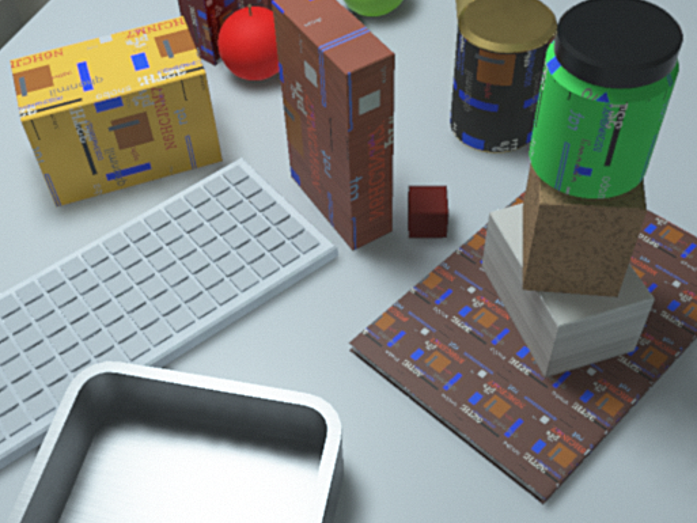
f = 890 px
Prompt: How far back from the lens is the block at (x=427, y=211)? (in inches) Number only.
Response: 26.8

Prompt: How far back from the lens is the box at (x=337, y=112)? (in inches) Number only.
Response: 23.7

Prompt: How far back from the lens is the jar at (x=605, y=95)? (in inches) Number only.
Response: 18.0

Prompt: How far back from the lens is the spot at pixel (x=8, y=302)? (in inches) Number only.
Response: 25.7

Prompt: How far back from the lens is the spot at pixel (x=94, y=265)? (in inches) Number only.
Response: 26.6

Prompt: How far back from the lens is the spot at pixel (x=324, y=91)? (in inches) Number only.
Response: 23.9

